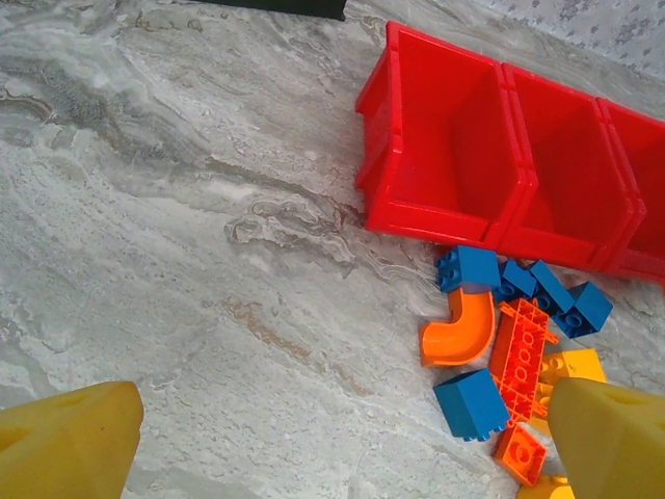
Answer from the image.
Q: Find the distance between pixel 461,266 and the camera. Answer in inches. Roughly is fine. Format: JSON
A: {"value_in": 13}
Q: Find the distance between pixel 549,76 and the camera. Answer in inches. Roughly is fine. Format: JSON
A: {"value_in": 22}
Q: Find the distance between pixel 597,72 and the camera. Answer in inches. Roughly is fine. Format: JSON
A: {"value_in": 24}
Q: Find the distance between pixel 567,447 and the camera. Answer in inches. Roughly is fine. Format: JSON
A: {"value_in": 3}
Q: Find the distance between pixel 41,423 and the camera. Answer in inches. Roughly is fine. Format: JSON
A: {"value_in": 3}
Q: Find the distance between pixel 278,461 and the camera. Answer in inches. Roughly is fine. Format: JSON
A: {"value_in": 10}
